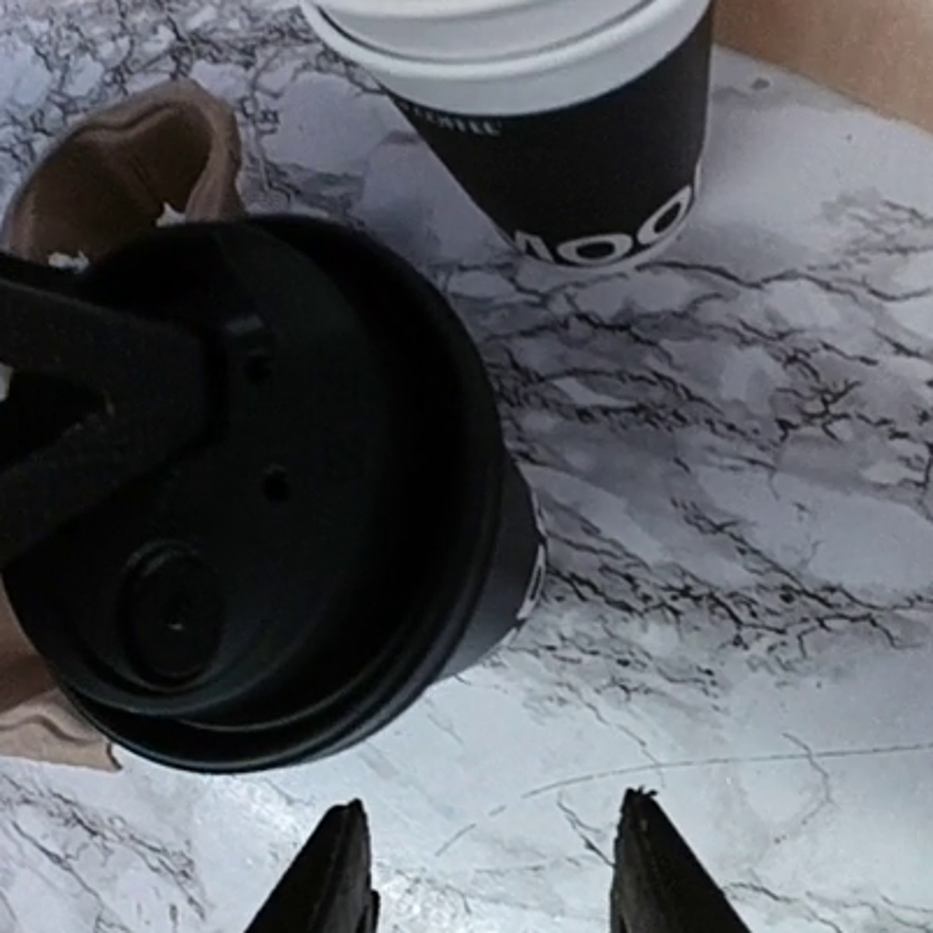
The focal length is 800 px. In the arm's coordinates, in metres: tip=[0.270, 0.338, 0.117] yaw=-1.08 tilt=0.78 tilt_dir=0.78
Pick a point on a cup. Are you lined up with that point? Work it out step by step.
Cup: pixel (576, 138)
Where the gripper would land if it went straight down: (601, 751)
Error right in the picture ≈ 0.011 m, ignoring height (the point only appears left of the landing spot because of the viewpoint)
Error up in the picture ≈ 0.119 m
Picture right, in the arm's axes = (cos(yaw), sin(yaw)) = (cos(-1.08), sin(-1.08)) = (0.471, -0.882)
Picture up, in the arm's axes = (-sin(yaw), cos(yaw)) = (0.882, 0.471)
Move = error right × picture right + error up × picture up = 0.011 × (0.471, -0.882) + 0.119 × (0.882, 0.471) = (0.110, 0.046) m
New position = tip + move = (0.270, 0.338) + (0.110, 0.046) = (0.380, 0.384) m
Distance to move = √(0.110² + 0.046²) = 0.119 m
Lined up (within 0.02 m)? 0.119 ≥ 0.02, so no
